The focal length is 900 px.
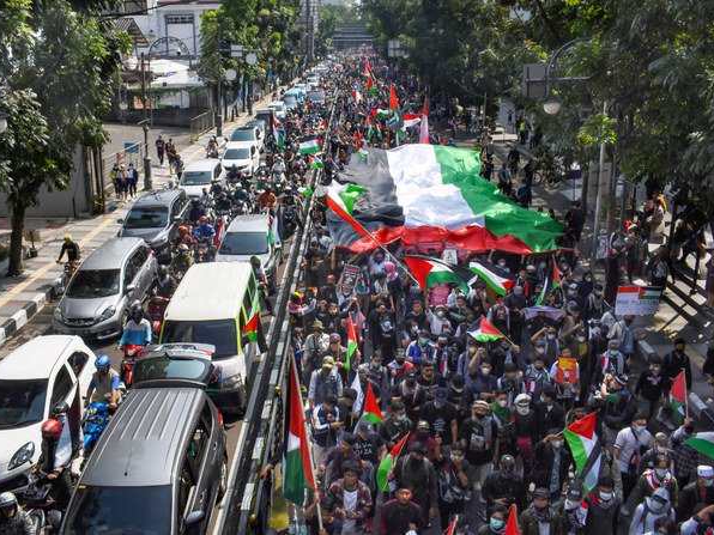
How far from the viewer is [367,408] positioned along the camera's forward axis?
36.6 ft

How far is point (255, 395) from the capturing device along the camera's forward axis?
14630 millimetres

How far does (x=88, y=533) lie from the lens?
8.87 metres

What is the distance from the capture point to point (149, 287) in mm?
19813

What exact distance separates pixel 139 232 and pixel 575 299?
1213 cm

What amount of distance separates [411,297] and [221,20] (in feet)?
153

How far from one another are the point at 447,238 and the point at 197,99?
45.2 m

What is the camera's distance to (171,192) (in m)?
25.3

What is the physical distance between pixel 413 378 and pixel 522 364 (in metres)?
3.09

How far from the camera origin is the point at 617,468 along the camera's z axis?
10959mm

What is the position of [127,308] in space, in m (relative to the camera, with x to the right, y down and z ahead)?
(-4.60, 0.82, 17.95)

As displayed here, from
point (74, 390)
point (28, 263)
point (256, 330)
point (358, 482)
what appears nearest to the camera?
point (358, 482)

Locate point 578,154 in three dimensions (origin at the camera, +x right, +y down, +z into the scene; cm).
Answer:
(544, -277, 2213)

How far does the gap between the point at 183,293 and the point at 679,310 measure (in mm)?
10790

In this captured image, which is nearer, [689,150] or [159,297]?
[689,150]

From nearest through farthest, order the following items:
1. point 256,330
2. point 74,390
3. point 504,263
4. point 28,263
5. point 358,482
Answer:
1. point 358,482
2. point 74,390
3. point 256,330
4. point 504,263
5. point 28,263

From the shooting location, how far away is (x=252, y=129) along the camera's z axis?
42.2 meters

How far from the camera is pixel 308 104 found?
187 feet

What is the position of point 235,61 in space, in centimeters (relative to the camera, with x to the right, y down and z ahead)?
(-788, -1335, 5810)

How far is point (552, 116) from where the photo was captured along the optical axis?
22.1 metres

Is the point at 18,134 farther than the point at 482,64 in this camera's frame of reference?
No

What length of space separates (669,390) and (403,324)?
4.95 metres

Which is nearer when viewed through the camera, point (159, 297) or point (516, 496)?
point (516, 496)
